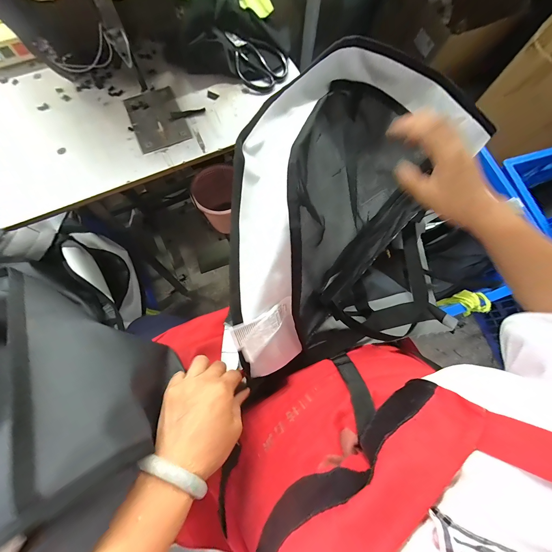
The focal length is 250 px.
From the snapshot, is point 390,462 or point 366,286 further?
point 366,286

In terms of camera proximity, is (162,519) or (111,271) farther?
(111,271)

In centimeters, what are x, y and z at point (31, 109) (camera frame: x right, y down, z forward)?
(-46.2, -31.4, 48.1)

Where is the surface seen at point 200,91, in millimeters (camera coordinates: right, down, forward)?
(-150, -364, 503)

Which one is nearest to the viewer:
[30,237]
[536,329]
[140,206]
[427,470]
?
[427,470]

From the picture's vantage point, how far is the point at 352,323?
36.8 centimetres

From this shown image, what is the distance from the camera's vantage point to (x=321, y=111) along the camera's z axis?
36.1cm

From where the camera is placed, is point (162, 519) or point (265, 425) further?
point (265, 425)

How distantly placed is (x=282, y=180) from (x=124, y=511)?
1.059 feet

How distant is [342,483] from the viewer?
234 mm

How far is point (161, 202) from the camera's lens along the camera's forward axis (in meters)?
1.159

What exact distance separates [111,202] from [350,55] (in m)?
1.057

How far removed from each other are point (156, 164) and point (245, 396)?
41.5cm

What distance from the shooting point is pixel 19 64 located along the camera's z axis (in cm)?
51.3

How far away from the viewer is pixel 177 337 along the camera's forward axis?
522 millimetres

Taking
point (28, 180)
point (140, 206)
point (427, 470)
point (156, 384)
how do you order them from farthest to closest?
point (140, 206) → point (28, 180) → point (156, 384) → point (427, 470)

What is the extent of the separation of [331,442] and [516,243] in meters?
0.309

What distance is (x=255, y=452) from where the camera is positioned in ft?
1.040

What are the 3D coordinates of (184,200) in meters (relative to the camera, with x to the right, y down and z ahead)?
(-0.418, -0.346, 1.162)

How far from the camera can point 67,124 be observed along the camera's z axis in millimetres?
476

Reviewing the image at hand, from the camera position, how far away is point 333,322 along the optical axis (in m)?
0.388

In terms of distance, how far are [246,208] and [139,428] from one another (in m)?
0.236

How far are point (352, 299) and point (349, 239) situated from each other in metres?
0.114
